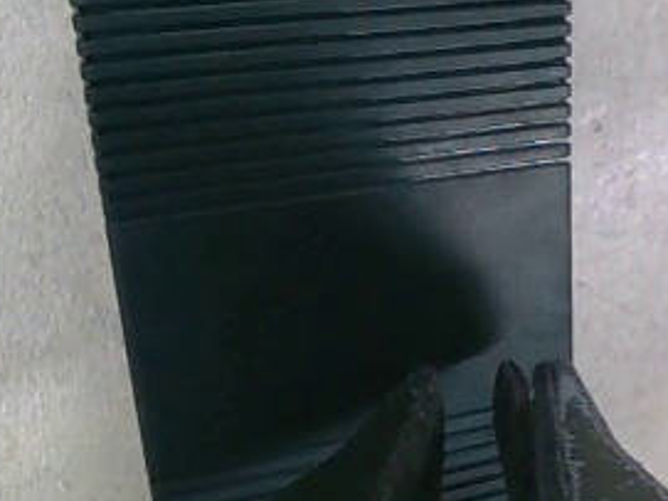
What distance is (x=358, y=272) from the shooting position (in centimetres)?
15.4

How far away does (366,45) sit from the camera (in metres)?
0.142

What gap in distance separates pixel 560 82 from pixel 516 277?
0.031m

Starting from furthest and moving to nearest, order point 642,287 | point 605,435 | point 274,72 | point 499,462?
point 642,287, point 499,462, point 274,72, point 605,435

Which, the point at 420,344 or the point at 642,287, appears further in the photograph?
the point at 642,287

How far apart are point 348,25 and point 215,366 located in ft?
0.167

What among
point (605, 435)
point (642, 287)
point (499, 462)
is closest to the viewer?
point (605, 435)

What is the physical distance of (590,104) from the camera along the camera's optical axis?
0.586 feet

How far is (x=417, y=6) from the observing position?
0.467 feet

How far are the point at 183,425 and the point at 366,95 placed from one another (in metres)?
0.053

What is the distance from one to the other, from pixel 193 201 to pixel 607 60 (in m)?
0.076

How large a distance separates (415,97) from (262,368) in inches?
1.74

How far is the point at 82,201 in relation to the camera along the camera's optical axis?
170 mm

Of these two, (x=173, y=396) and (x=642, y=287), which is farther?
(x=642, y=287)

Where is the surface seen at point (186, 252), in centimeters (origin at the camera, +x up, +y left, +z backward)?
(0.0, 1.9, -14.8)

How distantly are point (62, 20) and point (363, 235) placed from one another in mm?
53

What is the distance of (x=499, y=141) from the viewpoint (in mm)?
151

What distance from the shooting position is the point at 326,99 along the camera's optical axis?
0.144m

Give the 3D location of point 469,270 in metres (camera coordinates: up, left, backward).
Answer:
(-0.003, -0.020, -0.158)

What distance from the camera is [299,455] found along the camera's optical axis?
162mm

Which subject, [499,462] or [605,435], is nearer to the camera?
[605,435]

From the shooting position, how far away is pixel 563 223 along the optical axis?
0.520 feet

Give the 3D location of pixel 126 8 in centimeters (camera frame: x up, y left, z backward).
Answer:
(3.0, 2.4, -13.5)
